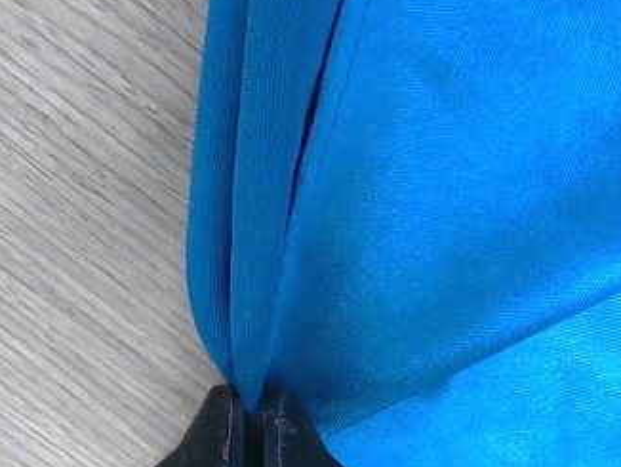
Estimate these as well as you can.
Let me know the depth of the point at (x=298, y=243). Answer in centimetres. 13.7 centimetres
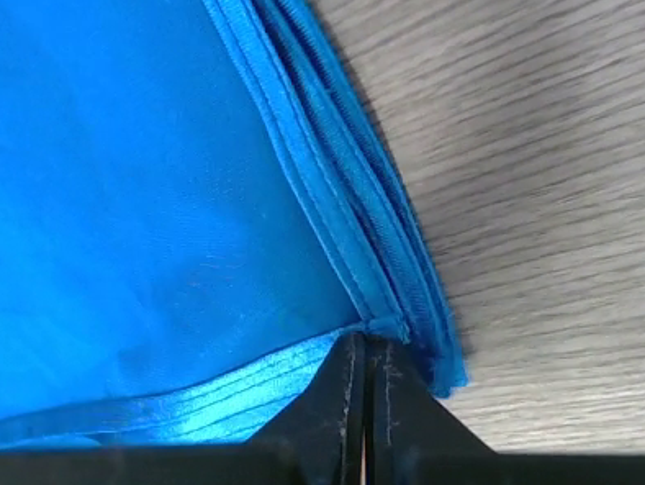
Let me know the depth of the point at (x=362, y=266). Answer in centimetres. 13.8 centimetres
